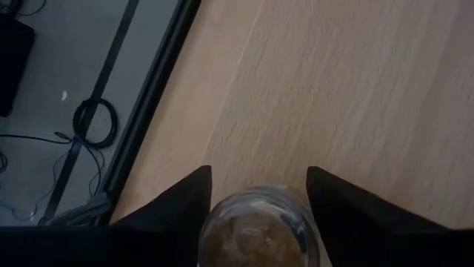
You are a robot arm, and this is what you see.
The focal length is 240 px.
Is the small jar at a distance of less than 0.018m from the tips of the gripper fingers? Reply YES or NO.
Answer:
NO
